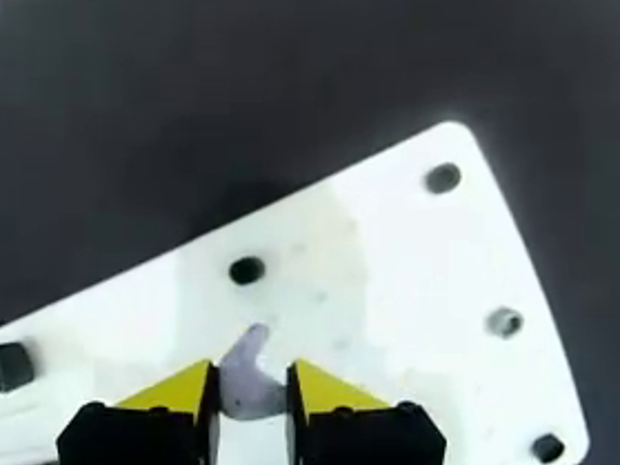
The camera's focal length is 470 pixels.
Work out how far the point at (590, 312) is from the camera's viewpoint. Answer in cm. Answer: Roughly 16.7cm.
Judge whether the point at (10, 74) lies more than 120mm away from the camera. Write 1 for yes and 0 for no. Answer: 1
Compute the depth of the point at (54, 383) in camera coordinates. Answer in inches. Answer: Roughly 7.2in.
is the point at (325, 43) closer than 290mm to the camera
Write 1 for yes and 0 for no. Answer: 1
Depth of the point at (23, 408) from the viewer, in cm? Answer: Roughly 18.3cm.
